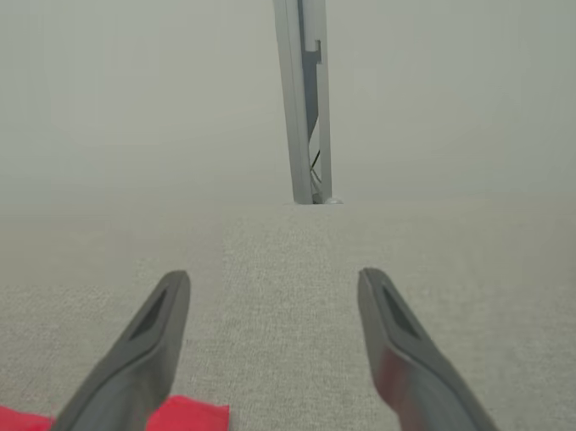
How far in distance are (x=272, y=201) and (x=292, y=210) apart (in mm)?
334

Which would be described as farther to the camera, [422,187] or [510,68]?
[422,187]

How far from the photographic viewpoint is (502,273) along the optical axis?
0.991 feet

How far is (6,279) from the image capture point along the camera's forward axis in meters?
0.35

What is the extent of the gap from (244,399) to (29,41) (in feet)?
2.39

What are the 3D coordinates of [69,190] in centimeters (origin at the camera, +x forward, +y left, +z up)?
(79.2, 42.3, 4.8)

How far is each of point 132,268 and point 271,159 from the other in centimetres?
42.6

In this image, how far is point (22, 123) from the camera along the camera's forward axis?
74.1 cm

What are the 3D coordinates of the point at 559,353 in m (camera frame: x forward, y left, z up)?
(0.231, -0.150, -0.076)

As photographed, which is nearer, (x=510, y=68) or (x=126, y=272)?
(x=126, y=272)

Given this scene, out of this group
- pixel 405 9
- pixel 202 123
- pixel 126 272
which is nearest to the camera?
pixel 126 272

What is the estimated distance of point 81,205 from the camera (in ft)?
2.61

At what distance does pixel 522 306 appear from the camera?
0.27 m

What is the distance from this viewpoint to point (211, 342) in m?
0.25

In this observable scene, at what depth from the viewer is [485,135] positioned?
2.262ft

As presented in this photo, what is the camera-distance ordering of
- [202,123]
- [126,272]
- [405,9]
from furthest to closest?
[202,123], [405,9], [126,272]

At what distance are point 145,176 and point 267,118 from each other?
0.25 m

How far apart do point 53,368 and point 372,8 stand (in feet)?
2.01

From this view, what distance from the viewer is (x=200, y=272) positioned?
33.2 cm

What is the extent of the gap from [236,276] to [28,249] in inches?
9.44

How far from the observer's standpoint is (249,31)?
65.4 centimetres

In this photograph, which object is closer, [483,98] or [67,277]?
[67,277]

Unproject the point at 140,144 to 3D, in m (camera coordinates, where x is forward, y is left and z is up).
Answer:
(0.740, 0.263, 0.126)
